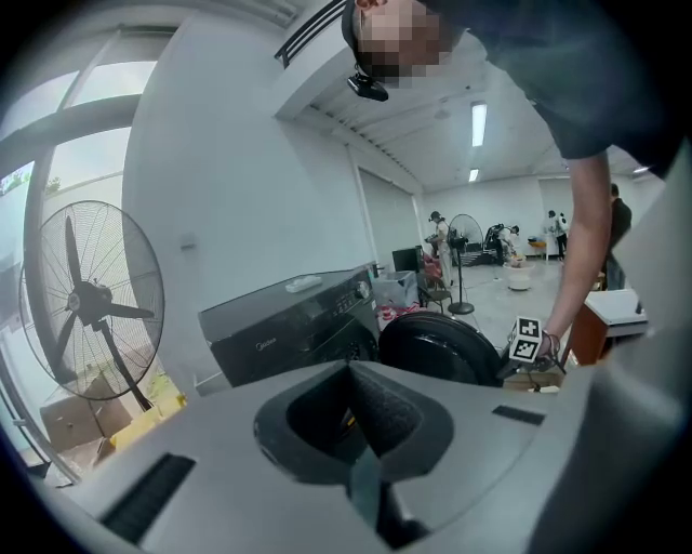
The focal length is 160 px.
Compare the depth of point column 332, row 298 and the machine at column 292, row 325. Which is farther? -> point column 332, row 298
